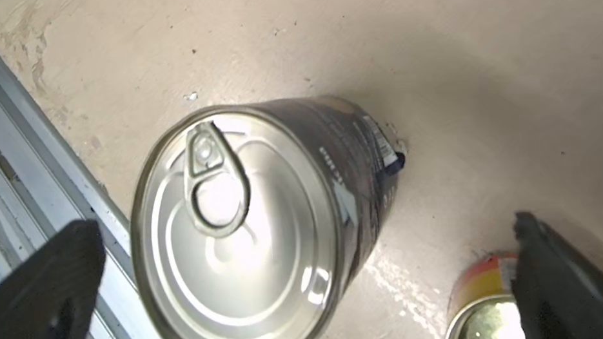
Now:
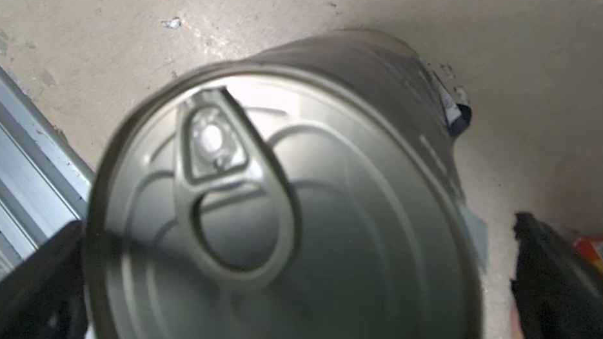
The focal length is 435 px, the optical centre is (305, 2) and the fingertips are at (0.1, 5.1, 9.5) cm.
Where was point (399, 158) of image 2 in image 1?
[302, 157]
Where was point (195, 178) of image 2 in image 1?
[195, 173]
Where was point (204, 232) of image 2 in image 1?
[198, 205]
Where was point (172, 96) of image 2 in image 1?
[184, 127]
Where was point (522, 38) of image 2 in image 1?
[442, 102]
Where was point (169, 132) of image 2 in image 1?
[181, 149]
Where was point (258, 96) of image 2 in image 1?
[230, 125]
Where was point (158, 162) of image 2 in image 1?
[175, 167]
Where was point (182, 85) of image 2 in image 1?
[189, 121]
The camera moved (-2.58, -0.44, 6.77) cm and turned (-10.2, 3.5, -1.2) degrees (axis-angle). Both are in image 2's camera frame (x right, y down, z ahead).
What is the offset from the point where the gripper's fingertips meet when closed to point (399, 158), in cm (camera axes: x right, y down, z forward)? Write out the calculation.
Same point in image 1: (302, 157)
Lens distortion: small
Corrected for the turn = (302, 157) rotated by (10.2, -3.5, 1.2) degrees = (274, 74)
Disparity in x = 274 - 399 = -125 px
Pixels from centre = 274 - 305 = -31 px
Depth = (focal length * move right - pixels from centre * move ahead) / disparity = (435 * (-2.58) - (-31) * 6.77) / (-125) = (-1122.3 - (-209.87)) / (-125) = -912.43 / (-125) = 7.3 cm
Right of the camera ≈ 1.6 cm
Down from the camera ≈ 2.4 cm
Offset = (right, down, depth) - fingertips = (1.6, 2.4, 7.3) - (0.1, 5.1, 9.5) = (1.5, -2.7, -2.2) cm
Between the fingers? no
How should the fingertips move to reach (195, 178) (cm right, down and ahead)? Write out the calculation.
Same point in image 1: (195, 173)
Lens distortion: small
Corrected for the turn = (195, 173) rotated by (10.2, -3.5, 1.2) degrees = (170, 88)
Disparity in y = 88 - 178 = -90 px
Pixels from centre = 88 - 2 = 86 px
Depth = (focal length * move down - pixels from centre * move ahead) / disparity = (435 * (-0.44) - 86 * 6.77) / (-90) = (-191.4 - 582.22) / (-90) = -773.62 / (-90) = 8.6 cm
Right of the camera ≈ -2.2 cm
Down from the camera ≈ 3.2 cm
Offset = (right, down, depth) - fingertips = (-2.2, 3.2, 8.6) - (0.1, 5.1, 9.5) = (-2.3, -1.9, -0.9) cm
Between the fingers? no
